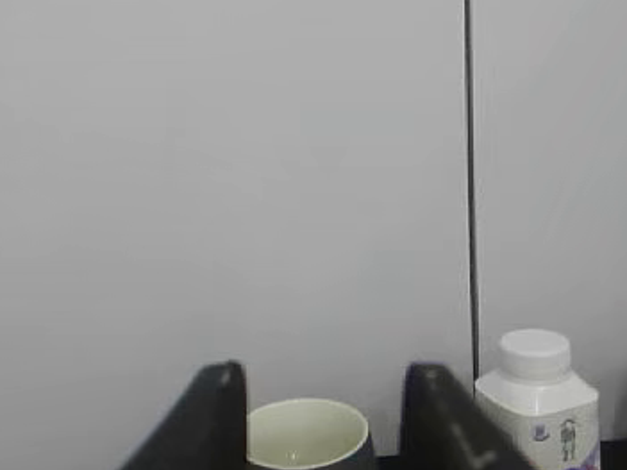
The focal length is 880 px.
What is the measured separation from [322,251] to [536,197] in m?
0.149

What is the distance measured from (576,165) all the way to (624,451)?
0.635 feet

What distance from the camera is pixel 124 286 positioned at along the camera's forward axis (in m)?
0.584

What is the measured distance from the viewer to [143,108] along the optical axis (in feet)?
1.826

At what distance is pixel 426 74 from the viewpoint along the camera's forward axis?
0.569 meters

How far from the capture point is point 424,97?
1.878 feet

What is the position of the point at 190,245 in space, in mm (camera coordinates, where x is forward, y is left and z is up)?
(582, 82, -7)

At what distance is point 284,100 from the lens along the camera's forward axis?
565 millimetres

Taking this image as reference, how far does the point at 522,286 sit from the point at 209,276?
0.215 metres

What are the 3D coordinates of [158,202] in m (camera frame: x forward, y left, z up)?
(0.572, 0.102, 0.021)

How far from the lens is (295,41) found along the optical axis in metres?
0.556

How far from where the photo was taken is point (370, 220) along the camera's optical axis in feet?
1.939

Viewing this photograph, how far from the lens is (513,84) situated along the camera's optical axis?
1.887ft

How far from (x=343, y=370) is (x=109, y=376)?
160 mm

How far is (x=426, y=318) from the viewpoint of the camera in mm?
612

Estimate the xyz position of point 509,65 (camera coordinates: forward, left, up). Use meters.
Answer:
(0.572, -0.128, 0.111)

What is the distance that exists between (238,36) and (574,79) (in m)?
0.222
